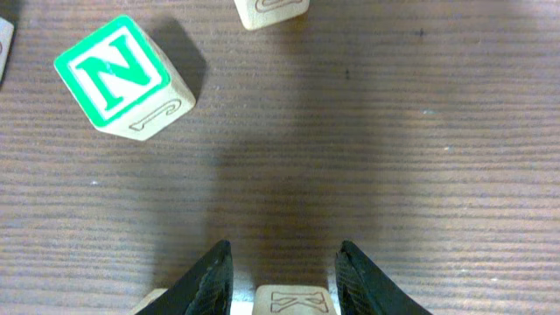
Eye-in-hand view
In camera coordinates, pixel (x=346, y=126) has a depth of 12.2 centimetres.
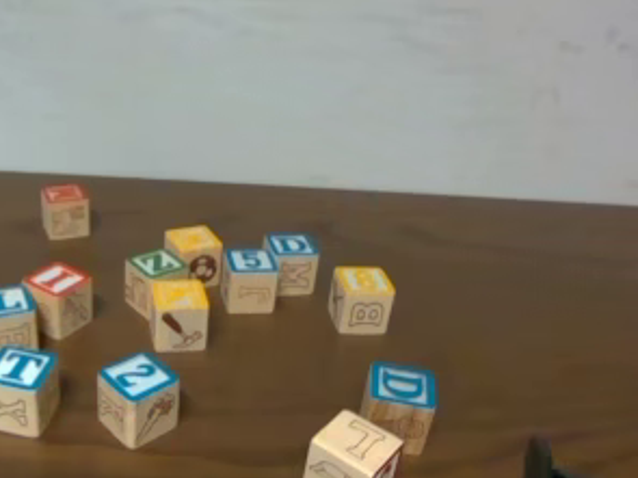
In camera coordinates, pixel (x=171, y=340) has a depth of 39.0 centimetres.
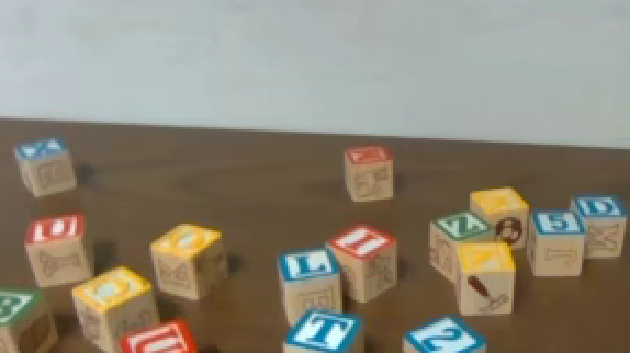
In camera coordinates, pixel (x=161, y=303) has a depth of 42.7 centimetres.
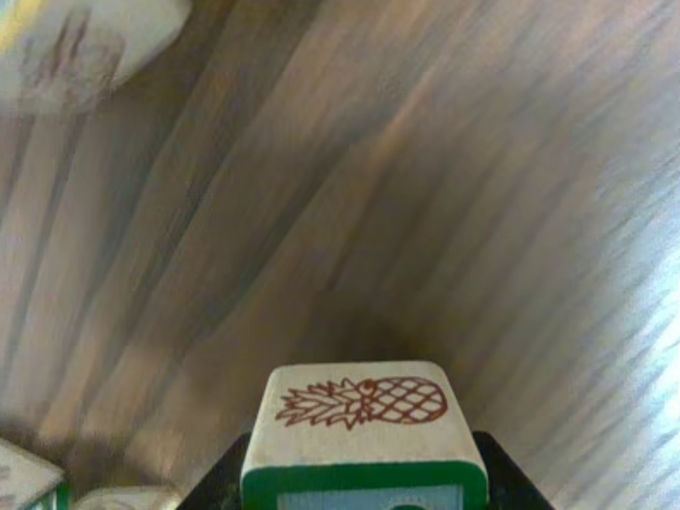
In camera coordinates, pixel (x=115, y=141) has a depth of 11.2 centimetres.
